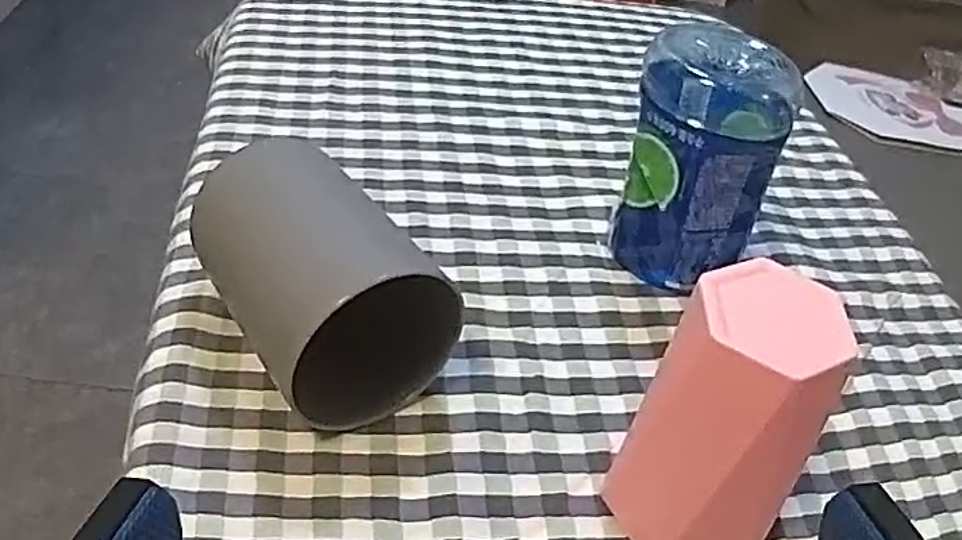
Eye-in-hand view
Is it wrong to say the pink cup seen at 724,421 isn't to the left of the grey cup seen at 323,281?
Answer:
no
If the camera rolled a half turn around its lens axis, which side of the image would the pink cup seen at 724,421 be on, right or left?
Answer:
left
